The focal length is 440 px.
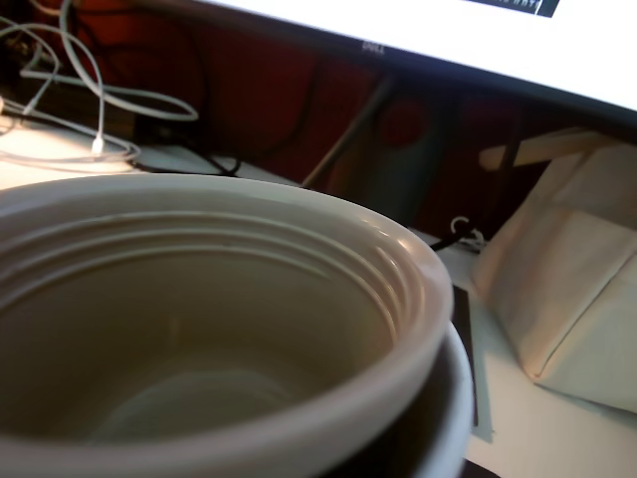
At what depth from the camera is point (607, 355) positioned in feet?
0.73

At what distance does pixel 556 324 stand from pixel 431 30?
18.4 cm

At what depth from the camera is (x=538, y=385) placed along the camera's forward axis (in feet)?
0.79

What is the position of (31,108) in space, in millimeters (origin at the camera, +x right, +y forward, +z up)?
(-310, 348, 98)

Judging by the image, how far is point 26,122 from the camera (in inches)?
13.86

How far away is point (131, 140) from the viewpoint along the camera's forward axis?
0.38m

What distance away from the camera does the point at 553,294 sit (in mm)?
256

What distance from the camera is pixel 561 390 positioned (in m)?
0.24

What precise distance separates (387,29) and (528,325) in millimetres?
203

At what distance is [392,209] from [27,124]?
360 millimetres

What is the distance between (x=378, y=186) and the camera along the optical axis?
30.2cm

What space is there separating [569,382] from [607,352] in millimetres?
30

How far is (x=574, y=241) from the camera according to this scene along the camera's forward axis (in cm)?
25.4

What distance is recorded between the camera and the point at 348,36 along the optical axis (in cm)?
21.5

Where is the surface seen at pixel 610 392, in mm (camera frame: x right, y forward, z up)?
(162, 226, -114)

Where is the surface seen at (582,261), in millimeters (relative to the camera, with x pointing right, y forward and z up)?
(142, 243, -32)
